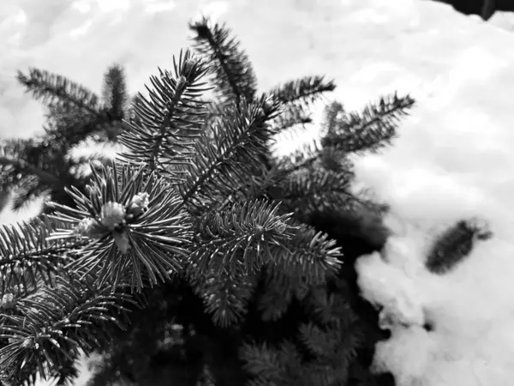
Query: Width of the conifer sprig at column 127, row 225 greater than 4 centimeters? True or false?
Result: True
